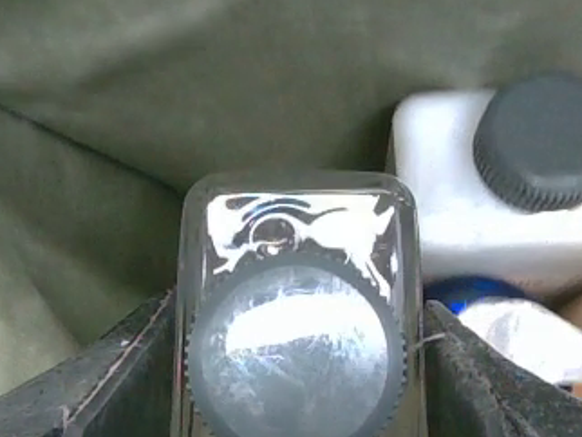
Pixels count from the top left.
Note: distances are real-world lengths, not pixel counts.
**Quick check: how far is the spot at pixel [178, 309] from the spot at pixel [429, 255]?**
roughly 8.1 centimetres

**Camera-to-spot at pixel [347, 141] range?**
Its depth is about 21.7 centimetres.

**How far does the camera sit from the spot at pixel [178, 309]?**
Its depth is about 13.7 centimetres.

